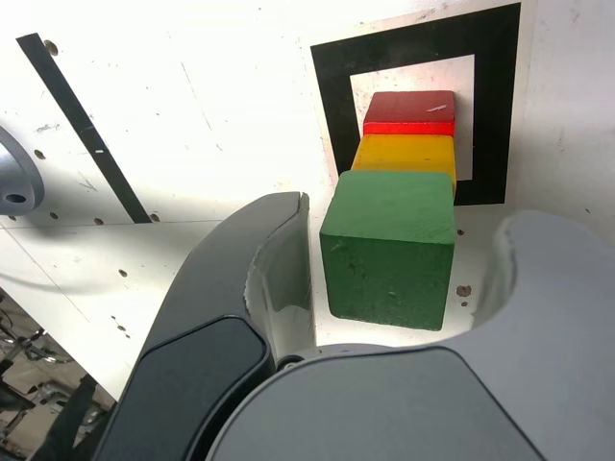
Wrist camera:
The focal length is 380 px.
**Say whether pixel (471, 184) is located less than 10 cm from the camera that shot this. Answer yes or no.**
no

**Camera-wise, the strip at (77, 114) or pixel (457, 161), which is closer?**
pixel (457, 161)

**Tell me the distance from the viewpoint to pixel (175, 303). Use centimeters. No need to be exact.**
8 cm

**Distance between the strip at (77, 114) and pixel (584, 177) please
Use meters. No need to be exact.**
0.33 m

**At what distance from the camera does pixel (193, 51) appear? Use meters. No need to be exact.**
0.21 m

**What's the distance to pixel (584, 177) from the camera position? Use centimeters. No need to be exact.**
20 cm

